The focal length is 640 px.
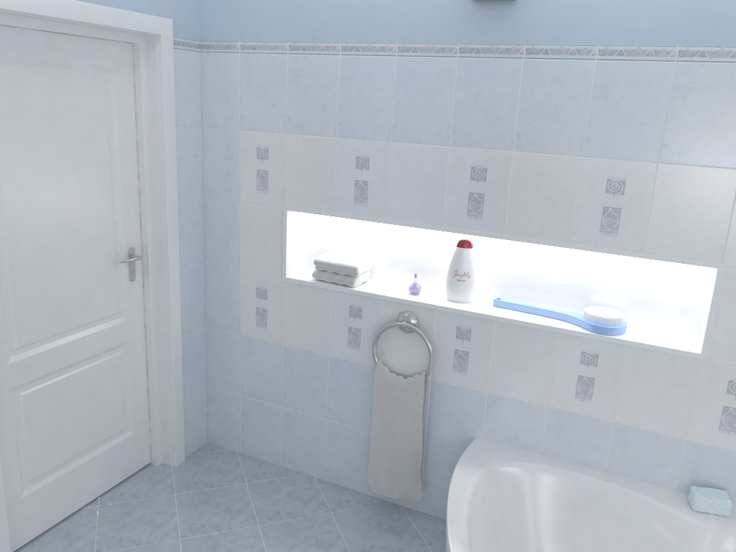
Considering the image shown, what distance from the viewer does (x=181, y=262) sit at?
3.03 metres

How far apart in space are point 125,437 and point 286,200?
1.37m

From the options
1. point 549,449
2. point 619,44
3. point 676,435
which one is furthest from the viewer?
point 549,449

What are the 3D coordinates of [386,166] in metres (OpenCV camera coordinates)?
(0.08, -0.46, 2.65)

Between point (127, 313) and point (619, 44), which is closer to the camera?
point (619, 44)

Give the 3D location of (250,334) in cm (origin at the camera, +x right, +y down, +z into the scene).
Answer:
(-58, 29, 316)

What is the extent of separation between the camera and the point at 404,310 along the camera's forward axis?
2.77 meters

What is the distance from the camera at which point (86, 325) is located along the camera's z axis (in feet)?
8.95

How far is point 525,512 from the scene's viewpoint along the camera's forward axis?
8.33ft

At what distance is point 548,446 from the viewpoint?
2.62 meters

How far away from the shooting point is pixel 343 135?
2710 mm

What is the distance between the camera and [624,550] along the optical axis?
237 cm

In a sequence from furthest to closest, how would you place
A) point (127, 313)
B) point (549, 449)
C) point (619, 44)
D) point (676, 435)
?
point (127, 313)
point (549, 449)
point (676, 435)
point (619, 44)

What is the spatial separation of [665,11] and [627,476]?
5.60 ft

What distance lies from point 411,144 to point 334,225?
2.09 feet

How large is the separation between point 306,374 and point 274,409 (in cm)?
29

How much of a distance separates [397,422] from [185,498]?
1.06m

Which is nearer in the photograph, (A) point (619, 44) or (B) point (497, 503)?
(A) point (619, 44)

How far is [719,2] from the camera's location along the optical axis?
2042mm

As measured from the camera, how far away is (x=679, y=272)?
2439 millimetres

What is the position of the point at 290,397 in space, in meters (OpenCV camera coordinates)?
(-0.38, 0.60, 3.14)

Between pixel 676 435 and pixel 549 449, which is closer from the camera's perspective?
pixel 676 435

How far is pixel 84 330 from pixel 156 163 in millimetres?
790
